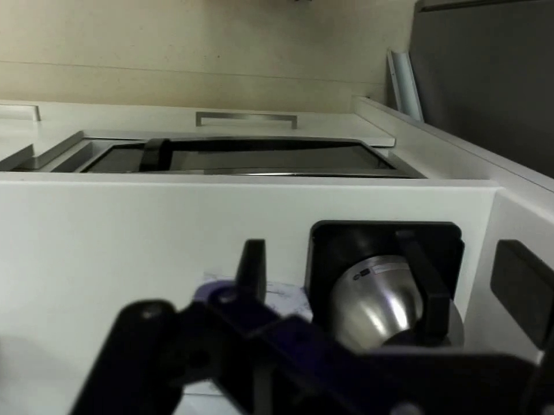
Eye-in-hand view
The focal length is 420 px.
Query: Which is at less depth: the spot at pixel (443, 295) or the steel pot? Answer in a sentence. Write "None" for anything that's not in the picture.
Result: Out of the spot at pixel (443, 295) and the steel pot, closest to the camera is the spot at pixel (443, 295).
